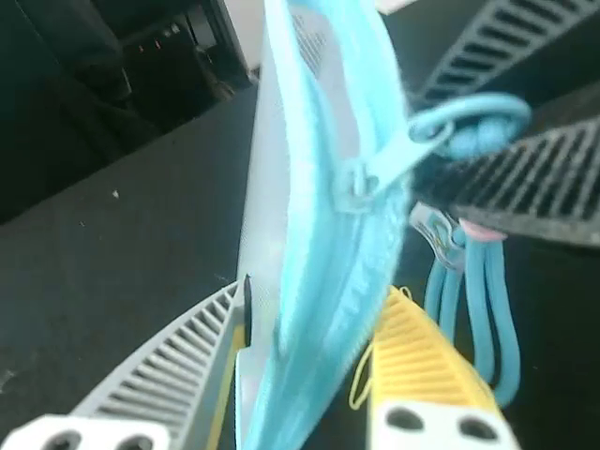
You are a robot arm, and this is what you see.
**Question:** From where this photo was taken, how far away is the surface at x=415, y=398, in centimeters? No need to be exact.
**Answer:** 8 cm

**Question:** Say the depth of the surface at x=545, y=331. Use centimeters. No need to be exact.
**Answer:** 25 cm

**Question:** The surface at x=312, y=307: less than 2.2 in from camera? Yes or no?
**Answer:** no

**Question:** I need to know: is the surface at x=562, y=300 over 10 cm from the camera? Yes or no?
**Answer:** yes

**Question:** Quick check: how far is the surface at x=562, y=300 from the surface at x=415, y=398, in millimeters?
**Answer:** 226 mm

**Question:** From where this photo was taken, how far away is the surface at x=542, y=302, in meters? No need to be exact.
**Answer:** 0.26 m

